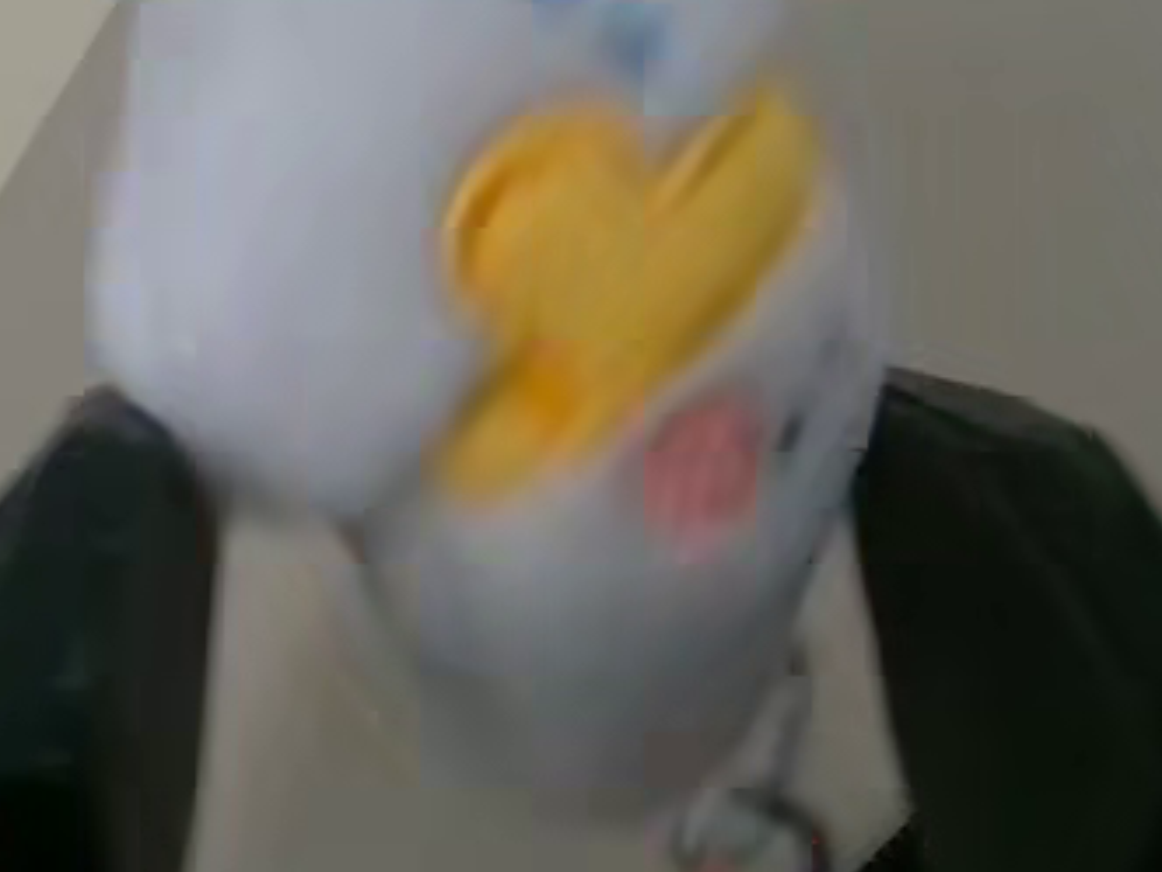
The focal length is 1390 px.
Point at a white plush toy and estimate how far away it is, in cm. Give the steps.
Location: (477, 264)
Endpoints: (282, 507), (760, 71)
Size in pixels = √((760 - 282)² + (507 - 71)²) = 647 px
Actual size ≈ 4.2 cm
Depth = focal length × actual size / size in pixels = 1390 × 4.2 / 647 = 9.0 cm
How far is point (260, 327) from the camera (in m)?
0.083
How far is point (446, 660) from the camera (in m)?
0.086
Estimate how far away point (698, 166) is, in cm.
8.5
